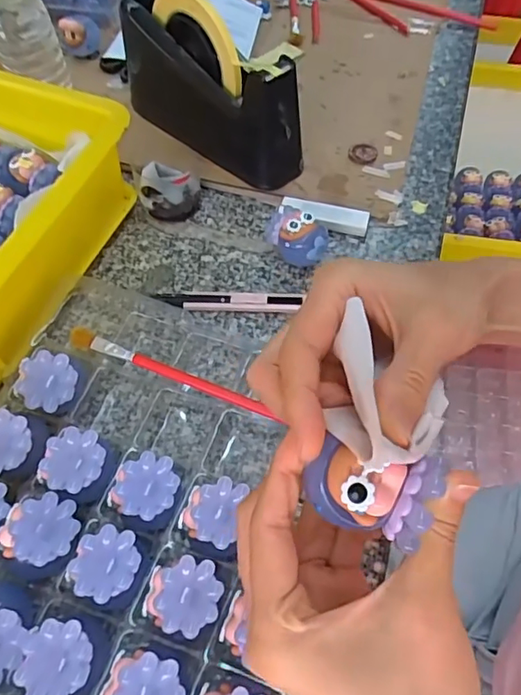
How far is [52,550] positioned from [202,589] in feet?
0.286

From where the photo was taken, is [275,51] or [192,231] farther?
[275,51]

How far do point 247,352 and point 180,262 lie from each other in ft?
0.358

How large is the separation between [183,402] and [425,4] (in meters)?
0.615

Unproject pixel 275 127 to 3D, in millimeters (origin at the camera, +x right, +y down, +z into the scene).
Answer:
(14, -195, 478)

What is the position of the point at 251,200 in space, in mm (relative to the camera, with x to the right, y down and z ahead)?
(-8, -138, 509)

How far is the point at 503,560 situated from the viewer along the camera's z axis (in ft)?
1.483

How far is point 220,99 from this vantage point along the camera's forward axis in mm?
488

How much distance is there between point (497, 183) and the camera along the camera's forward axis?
0.804 meters

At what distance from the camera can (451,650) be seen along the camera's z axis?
18.3 cm

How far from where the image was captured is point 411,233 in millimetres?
486

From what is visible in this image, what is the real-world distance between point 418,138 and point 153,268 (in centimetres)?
30.8

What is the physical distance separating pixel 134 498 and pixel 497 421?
65.1 centimetres

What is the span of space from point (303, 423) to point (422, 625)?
0.080 m

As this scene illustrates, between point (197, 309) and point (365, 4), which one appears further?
point (365, 4)

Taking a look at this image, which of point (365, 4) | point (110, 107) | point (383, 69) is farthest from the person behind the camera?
point (365, 4)

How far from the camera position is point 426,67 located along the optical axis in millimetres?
616

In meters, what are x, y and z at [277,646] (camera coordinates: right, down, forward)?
(0.006, 0.101, 0.183)

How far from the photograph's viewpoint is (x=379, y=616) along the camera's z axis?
0.189 m

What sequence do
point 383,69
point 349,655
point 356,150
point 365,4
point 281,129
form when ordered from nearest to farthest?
point 349,655 < point 281,129 < point 356,150 < point 383,69 < point 365,4

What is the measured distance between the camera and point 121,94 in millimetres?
585

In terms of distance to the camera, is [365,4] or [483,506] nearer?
[483,506]

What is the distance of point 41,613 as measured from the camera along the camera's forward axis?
0.312 m
